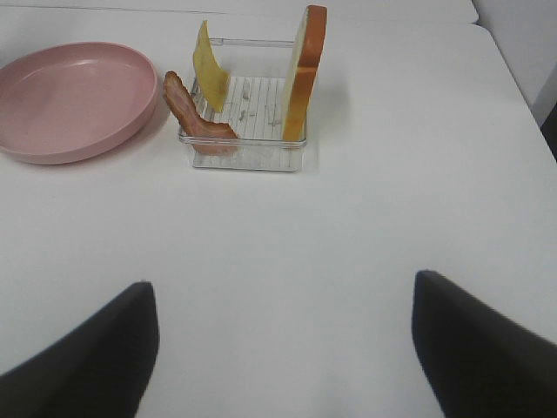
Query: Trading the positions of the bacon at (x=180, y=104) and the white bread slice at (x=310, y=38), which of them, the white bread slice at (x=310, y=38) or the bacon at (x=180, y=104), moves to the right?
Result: the bacon
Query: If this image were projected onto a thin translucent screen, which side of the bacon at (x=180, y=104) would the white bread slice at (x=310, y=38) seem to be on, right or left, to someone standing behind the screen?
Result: left
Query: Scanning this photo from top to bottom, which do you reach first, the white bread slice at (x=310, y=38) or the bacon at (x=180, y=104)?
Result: the white bread slice
